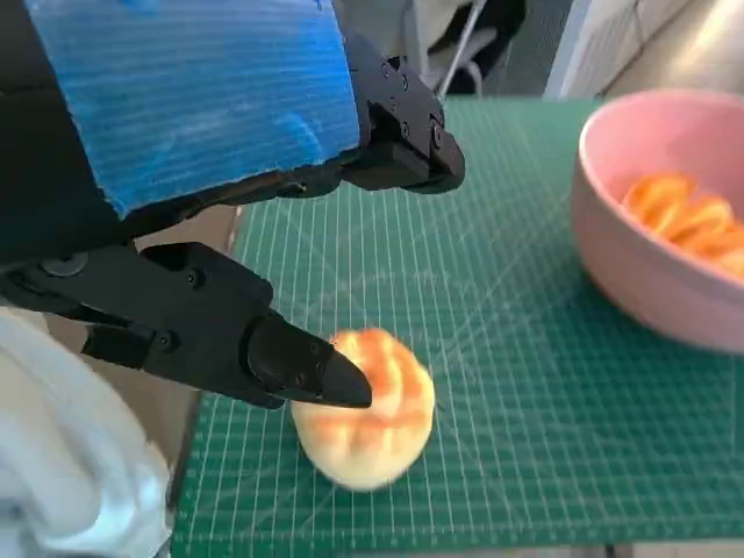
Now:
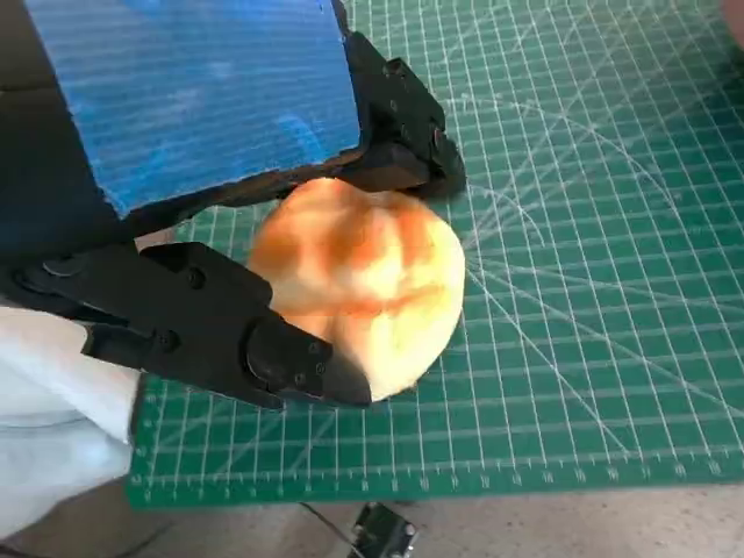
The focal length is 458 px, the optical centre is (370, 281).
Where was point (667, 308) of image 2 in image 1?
[549, 430]
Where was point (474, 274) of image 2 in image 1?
hidden
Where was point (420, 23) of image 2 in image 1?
[397, 215]
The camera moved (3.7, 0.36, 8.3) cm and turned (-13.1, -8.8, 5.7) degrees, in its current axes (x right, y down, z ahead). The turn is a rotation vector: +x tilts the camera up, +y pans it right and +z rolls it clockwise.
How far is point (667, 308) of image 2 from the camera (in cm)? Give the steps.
In image 1: (549, 430)
Lens distortion: small
Without the rotation = (549, 430) rotated by (13.1, 8.8, -5.7) degrees = (635, 305)
Disparity in x = 635 − 667 = -32 px
Pixels from centre = 635 − 370 = 265 px
Depth = (focal length × move right − pixels from centre × move ahead) ÷ disparity = (458 × 3.7 − 265 × 8.3) ÷ (-32) = (1694.6 − 2199.5) ÷ (-32) = -504.9 ÷ (-32) = 15.8 cm
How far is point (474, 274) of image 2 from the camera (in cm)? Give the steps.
In image 1: hidden, so can't triangulate
Estimated depth ≈ 17.3 cm
